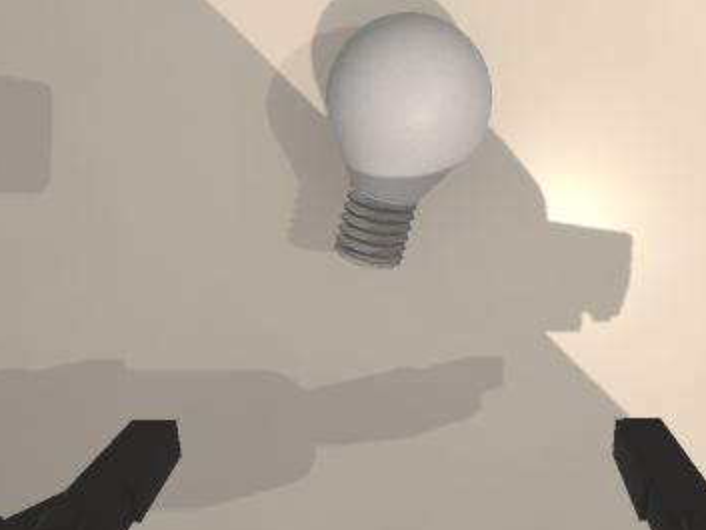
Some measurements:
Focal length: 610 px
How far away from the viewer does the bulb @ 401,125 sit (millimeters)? Roughly 118 mm from the viewpoint.
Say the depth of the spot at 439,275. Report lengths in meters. Maybe 0.167 m.
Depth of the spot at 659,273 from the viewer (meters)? That's 0.158 m.
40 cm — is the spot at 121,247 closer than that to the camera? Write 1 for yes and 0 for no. 1
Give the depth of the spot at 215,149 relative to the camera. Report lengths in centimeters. The depth is 16.3 cm.
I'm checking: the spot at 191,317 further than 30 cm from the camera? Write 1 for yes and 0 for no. 0
